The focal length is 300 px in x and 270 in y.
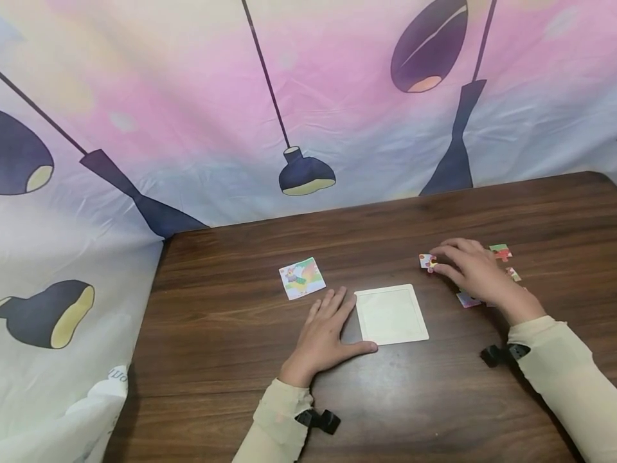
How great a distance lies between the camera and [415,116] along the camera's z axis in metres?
0.48

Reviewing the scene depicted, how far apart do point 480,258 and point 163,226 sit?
64.6cm

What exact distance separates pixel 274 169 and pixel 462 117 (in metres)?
0.34

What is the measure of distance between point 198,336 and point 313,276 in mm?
253

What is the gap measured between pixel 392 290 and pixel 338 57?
426 mm

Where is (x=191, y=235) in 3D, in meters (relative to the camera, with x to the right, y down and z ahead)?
(-0.287, 0.010, 0.745)

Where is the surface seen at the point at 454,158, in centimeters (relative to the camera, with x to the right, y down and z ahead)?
(28.6, -15.8, 58.9)

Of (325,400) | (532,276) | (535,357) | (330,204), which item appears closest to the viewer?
(535,357)

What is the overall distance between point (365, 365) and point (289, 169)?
1.309ft

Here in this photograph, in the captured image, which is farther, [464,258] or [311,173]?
[311,173]

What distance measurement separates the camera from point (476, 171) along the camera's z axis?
2.061ft

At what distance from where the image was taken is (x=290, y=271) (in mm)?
629

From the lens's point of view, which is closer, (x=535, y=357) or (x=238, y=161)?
(x=535, y=357)

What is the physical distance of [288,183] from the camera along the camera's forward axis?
60.1cm

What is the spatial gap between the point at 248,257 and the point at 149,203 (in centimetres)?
23.4

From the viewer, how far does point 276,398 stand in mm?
428

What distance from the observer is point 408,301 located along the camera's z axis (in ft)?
1.77

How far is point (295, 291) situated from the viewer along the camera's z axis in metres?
0.60

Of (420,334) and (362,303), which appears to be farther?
(362,303)

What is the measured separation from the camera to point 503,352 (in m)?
0.46

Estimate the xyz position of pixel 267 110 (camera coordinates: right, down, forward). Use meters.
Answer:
(-0.060, -0.198, 0.447)

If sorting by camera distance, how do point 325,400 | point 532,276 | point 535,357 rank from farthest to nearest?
point 532,276 → point 325,400 → point 535,357

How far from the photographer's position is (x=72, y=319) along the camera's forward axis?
47.0cm
